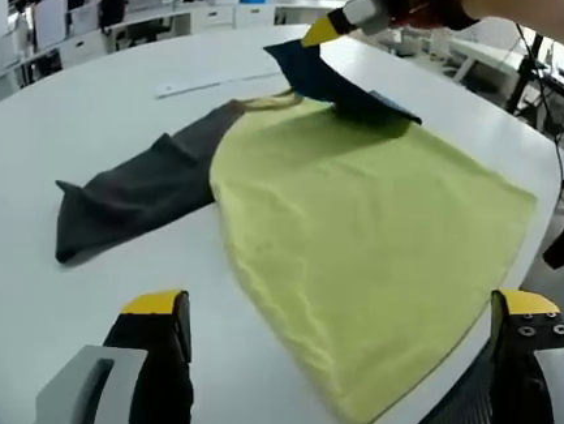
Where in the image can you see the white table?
[13,258]

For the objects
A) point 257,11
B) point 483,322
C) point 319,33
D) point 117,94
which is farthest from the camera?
point 257,11

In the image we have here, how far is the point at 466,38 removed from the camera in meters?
1.810

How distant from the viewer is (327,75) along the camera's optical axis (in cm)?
32.0

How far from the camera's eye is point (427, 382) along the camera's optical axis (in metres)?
0.151

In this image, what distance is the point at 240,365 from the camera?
0.566 ft

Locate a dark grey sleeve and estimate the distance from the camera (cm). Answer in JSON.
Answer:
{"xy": [137, 193], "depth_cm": 26.8}

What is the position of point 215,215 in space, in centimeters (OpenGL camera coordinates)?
(-6.5, -0.5, -26.6)

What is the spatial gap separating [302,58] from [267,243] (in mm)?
223

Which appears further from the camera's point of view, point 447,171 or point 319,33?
point 447,171

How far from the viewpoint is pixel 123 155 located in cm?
33.0

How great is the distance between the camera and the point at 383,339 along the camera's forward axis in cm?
17.7

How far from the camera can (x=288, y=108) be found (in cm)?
40.6

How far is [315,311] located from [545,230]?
1.024 ft

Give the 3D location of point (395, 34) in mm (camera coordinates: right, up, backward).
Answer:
(1347, 2220, -2728)

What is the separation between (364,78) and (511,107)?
0.646m

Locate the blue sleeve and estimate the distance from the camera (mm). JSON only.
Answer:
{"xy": [332, 82], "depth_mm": 335}

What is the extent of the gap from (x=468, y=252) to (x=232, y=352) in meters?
0.230

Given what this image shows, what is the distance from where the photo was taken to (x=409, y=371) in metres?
0.158

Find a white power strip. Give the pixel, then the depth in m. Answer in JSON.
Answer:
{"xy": [215, 82], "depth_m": 0.500}

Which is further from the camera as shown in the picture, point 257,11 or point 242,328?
point 257,11
